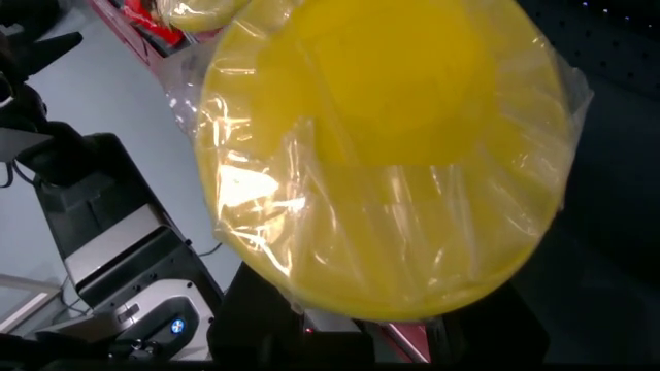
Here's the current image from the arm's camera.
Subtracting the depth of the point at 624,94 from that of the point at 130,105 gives 147.0 cm.
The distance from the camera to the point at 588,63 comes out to 34.2 cm.
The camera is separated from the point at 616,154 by 30.5 cm.
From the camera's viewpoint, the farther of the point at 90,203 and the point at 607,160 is the point at 90,203.
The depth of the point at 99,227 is 49.4 cm.
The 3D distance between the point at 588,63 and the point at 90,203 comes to 67.8 cm.
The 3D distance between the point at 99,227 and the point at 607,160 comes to 63.0 cm.
